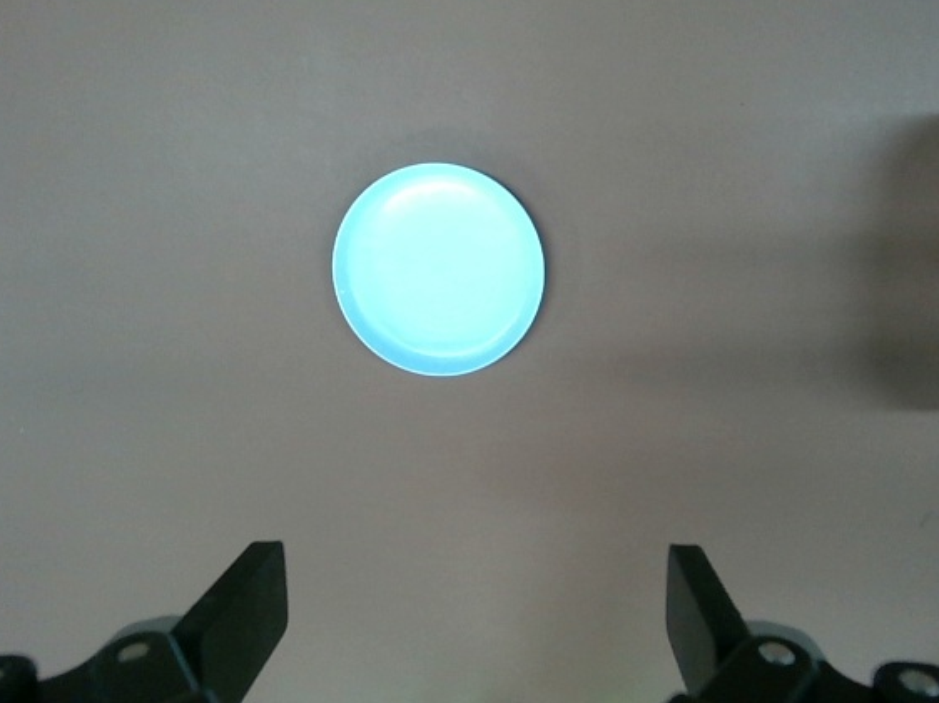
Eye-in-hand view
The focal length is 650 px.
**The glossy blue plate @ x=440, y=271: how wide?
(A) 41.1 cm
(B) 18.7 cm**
B

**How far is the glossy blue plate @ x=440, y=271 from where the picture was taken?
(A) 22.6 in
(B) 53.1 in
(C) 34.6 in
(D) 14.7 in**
A

